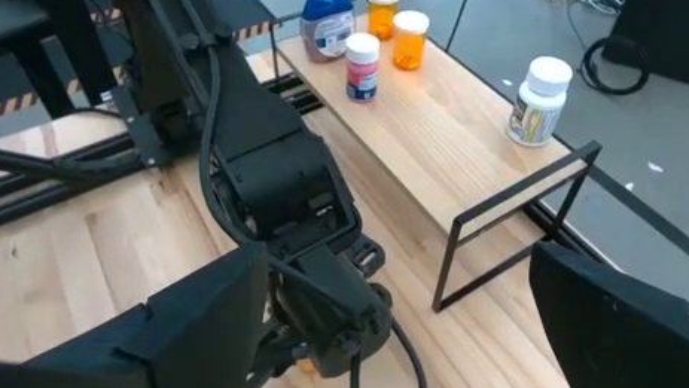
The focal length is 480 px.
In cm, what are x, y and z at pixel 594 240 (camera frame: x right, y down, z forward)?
(85.7, 15.8, 163.0)

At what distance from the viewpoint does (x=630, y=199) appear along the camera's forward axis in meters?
1.743

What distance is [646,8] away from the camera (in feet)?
6.610

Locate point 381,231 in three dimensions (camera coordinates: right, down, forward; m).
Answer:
(0.051, 0.050, 0.662)

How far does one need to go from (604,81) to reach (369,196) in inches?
76.80

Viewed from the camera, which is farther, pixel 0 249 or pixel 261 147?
pixel 0 249

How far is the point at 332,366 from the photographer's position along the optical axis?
31.7cm

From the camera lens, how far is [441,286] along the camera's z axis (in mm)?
538

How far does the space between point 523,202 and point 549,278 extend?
41.5 centimetres

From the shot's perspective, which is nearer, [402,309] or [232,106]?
[232,106]

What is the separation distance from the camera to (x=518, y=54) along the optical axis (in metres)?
2.345

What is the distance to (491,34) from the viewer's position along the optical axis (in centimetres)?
245.9

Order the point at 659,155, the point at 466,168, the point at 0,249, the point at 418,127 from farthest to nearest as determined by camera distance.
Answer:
the point at 659,155, the point at 0,249, the point at 418,127, the point at 466,168

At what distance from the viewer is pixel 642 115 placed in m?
2.044

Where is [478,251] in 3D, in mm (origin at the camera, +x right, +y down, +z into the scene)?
(178, 77, 640)

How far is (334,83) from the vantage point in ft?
2.065

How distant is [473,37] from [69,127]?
2.112 m

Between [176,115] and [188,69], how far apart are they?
418 millimetres

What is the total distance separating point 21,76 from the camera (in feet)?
7.153

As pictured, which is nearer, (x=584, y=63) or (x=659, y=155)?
(x=659, y=155)

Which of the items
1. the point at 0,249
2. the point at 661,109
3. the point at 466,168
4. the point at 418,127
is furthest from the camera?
the point at 661,109

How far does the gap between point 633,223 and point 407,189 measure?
4.930 feet

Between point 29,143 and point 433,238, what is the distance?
2.098ft
